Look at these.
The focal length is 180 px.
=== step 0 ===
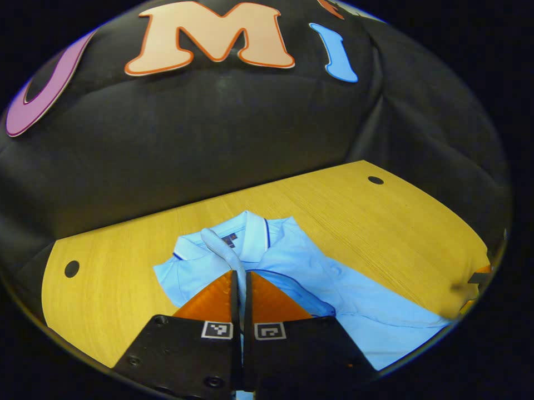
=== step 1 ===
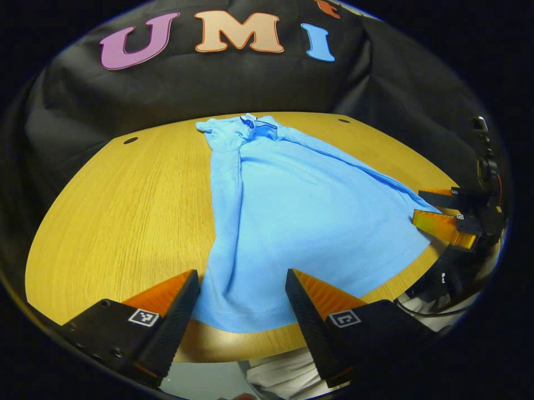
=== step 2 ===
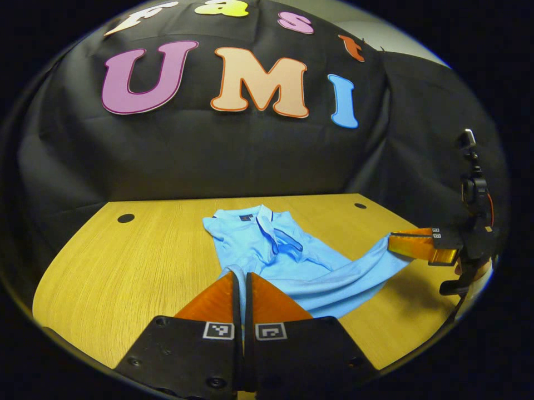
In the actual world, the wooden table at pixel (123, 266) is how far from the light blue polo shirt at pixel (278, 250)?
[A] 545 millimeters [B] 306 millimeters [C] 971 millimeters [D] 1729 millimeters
B
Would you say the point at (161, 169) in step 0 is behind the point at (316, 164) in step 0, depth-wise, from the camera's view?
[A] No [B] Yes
A
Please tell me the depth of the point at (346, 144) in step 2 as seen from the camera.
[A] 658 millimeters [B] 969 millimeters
A
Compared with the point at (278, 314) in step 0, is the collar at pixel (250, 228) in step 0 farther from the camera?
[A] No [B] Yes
B
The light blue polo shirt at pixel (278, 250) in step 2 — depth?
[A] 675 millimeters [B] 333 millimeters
B
